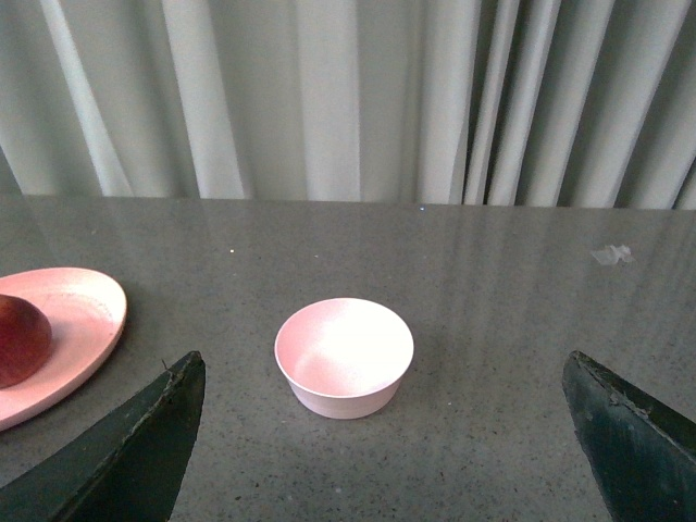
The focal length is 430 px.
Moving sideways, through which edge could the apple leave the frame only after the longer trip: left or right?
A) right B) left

A

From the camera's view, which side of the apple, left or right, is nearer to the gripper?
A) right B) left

A

